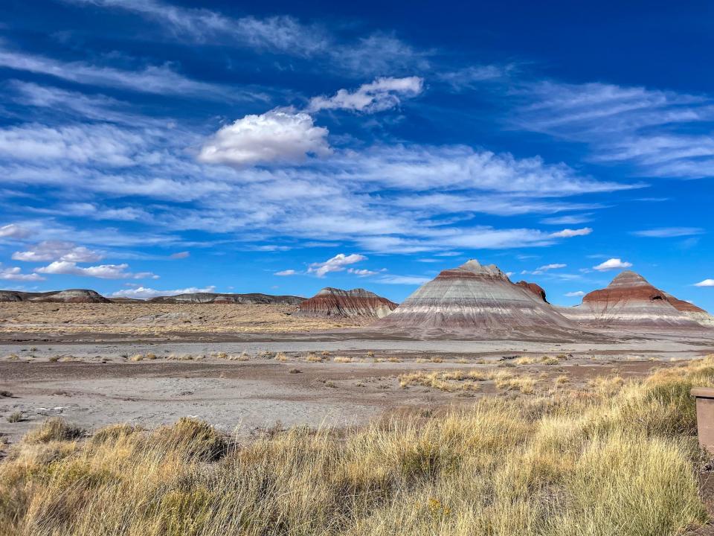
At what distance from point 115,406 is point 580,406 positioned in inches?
487

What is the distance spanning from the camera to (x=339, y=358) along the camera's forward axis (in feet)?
112

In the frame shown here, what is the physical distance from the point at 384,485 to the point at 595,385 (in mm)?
16075

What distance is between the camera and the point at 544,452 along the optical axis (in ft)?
24.3

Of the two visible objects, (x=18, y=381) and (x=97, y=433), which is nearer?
(x=97, y=433)

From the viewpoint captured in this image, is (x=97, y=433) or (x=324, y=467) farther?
(x=97, y=433)

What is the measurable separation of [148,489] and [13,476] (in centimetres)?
187

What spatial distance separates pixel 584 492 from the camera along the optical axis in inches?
210

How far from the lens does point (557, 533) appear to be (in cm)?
448

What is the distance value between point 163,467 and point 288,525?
1984mm

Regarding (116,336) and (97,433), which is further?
(116,336)

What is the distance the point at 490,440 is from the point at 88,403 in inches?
473

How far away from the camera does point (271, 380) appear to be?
74.7 ft

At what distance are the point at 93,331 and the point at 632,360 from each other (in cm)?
5983

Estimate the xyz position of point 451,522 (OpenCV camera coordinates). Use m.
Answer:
(0.83, 2.25, 4.58)

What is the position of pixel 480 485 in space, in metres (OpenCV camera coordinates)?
(1.39, 2.45, 5.82)

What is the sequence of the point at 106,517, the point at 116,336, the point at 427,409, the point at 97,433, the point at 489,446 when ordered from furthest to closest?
1. the point at 116,336
2. the point at 427,409
3. the point at 97,433
4. the point at 489,446
5. the point at 106,517

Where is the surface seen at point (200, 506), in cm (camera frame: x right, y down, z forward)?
(-145, 221, 480)

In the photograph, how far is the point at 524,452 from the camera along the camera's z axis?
7387mm

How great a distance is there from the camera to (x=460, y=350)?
48.1 meters

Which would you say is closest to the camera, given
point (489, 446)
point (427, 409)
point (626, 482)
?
point (626, 482)

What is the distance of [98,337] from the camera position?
5403 cm

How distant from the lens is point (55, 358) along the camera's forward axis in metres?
30.3
